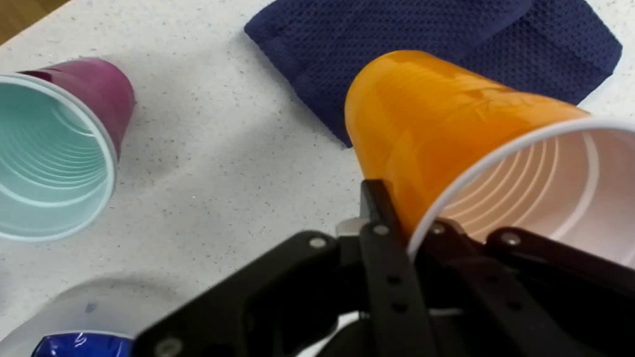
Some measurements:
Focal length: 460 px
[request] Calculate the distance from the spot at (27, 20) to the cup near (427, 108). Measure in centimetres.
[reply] Approx. 126.3 centimetres
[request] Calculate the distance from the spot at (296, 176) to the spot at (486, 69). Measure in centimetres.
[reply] Approx. 17.7 centimetres
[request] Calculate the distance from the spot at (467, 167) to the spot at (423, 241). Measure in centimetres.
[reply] Approx. 2.3 centimetres
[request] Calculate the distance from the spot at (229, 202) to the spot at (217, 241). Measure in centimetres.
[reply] Approx. 4.2 centimetres
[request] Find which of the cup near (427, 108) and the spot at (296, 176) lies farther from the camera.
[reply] The spot at (296, 176)
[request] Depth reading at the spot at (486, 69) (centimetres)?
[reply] Approx. 36.8 centimetres
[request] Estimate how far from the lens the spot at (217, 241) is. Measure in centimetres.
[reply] Approx. 41.1 centimetres
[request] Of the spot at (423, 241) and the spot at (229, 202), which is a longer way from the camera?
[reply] The spot at (229, 202)
